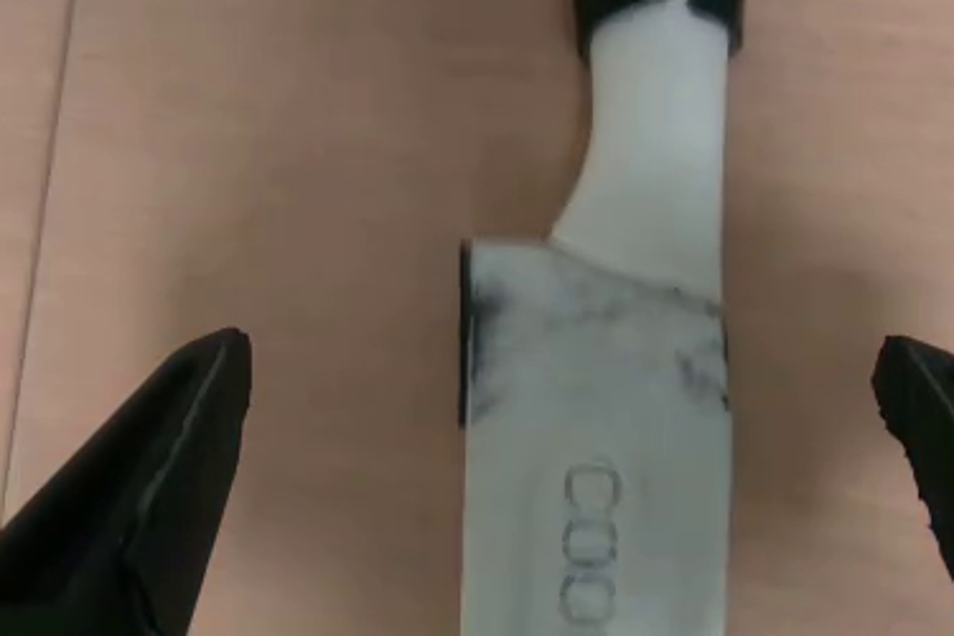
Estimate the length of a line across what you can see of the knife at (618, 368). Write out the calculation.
Physical span ≈ 4.4 cm
Opposite edges: (463, 365), (725, 371)
Span in pixels = √((725 - 463)² + (371 - 365)²) = 262 px
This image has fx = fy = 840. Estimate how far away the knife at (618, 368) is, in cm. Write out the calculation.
Distance = focal length · physical span / span in pixels = 840 · 4.4 / 262 = 14.1 cm
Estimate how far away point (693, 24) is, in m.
0.15
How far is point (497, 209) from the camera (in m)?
0.17
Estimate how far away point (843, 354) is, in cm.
16.5
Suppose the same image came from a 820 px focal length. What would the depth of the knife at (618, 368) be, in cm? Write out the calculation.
Distance = focal length · physical span / span in pixels = 820 · 4.4 / 262 = 13.8 cm
